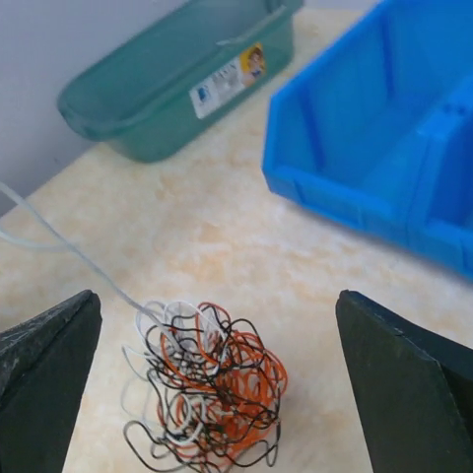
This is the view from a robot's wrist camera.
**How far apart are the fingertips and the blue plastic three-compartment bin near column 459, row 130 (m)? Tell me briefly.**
About 0.230 m.

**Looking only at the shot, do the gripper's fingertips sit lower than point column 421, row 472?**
No.

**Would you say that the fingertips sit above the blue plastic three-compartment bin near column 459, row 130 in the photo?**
No.

